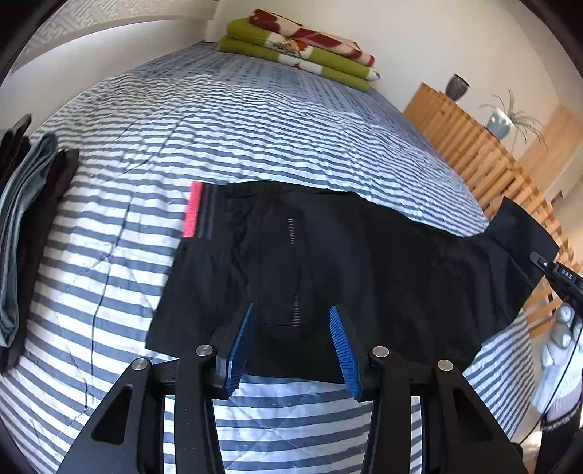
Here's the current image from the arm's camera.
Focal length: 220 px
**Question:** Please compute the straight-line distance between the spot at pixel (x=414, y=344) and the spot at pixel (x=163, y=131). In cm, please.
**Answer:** 46.3

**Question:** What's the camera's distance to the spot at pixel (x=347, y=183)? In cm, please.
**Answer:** 34.2

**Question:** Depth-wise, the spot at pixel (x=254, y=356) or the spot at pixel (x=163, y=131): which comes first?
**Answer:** spot at pixel (x=254, y=356)

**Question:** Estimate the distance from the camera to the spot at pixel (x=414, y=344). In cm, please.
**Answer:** 21.0

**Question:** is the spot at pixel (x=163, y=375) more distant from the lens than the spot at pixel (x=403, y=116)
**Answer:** No

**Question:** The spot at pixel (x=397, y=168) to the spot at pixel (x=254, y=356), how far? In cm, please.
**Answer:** 48.5

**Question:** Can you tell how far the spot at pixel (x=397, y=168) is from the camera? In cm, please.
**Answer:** 45.6

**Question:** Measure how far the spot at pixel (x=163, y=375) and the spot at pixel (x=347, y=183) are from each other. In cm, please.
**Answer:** 34.5

